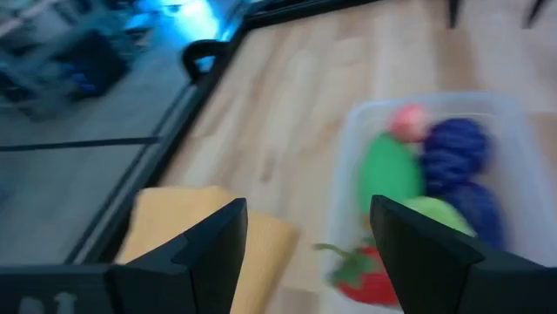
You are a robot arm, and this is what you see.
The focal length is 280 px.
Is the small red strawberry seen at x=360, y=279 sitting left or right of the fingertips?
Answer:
Right
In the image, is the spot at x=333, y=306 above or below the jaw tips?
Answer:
Below
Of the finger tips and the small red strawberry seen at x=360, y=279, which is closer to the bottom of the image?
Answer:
The small red strawberry seen at x=360, y=279
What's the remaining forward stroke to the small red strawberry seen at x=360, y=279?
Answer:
2.3 cm
